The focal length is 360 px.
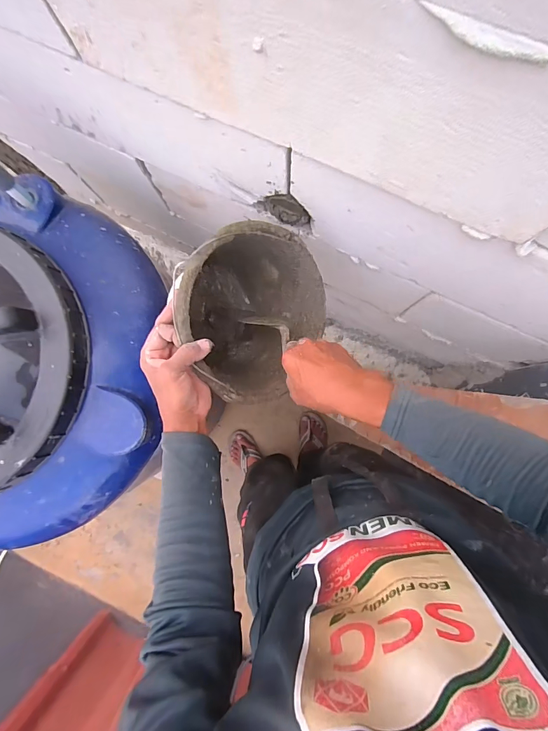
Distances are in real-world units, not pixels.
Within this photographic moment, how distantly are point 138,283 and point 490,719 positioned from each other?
0.626 metres

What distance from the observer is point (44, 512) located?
0.575m

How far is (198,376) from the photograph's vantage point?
0.455m

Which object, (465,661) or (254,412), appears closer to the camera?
(465,661)

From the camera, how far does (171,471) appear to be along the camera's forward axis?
0.411 meters

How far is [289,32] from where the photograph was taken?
30.1 cm

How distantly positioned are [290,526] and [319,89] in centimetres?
52.0

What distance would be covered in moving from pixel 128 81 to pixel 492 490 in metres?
0.623

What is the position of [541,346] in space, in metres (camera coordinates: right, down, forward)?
(0.468, -0.034, 0.628)

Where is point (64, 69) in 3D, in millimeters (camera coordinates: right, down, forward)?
(-287, -406, 492)

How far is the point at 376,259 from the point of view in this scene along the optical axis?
59.7 cm

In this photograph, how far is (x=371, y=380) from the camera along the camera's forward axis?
384 millimetres

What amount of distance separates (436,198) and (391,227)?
9.7cm

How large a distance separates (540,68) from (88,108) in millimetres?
610

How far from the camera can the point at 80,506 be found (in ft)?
1.947

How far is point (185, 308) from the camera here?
0.430 metres

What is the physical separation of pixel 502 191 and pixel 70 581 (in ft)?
5.581

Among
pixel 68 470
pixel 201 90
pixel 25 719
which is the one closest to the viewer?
pixel 201 90

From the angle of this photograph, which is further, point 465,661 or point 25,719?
point 25,719

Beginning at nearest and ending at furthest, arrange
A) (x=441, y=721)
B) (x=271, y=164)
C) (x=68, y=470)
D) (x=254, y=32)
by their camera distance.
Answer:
1. (x=441, y=721)
2. (x=254, y=32)
3. (x=271, y=164)
4. (x=68, y=470)

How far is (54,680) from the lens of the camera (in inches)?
38.21

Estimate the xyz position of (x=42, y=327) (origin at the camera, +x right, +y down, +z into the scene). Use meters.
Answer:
(-0.334, -0.055, 0.517)

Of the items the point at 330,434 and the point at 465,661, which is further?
the point at 330,434
